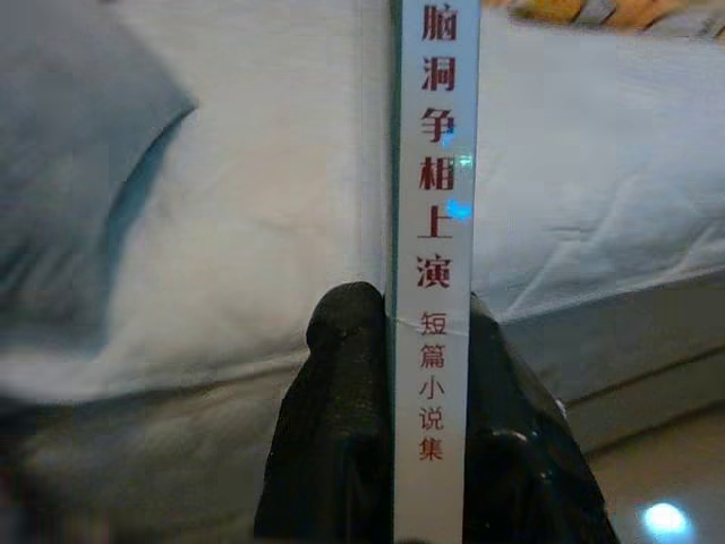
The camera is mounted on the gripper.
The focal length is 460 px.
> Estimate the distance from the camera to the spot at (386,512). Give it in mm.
61 mm
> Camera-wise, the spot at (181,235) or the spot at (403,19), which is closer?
the spot at (403,19)
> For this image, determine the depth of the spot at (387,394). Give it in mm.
66 mm
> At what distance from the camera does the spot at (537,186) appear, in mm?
495 mm
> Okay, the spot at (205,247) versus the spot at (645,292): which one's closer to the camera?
the spot at (205,247)
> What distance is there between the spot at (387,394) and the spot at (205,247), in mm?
382 mm
